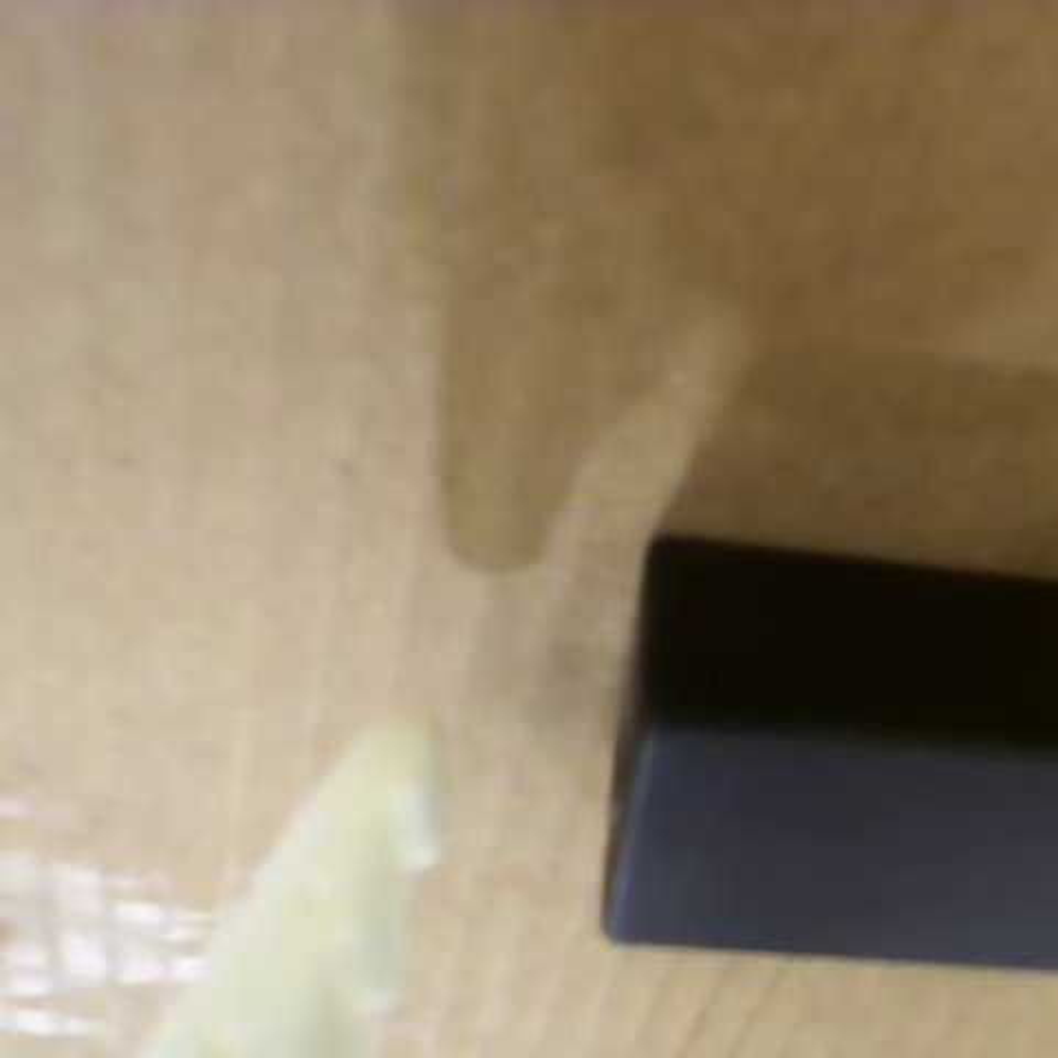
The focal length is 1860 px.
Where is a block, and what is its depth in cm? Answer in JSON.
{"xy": [951, 774], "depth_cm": 9.5}
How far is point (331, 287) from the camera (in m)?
0.09
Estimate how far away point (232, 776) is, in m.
0.12
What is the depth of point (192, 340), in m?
0.10
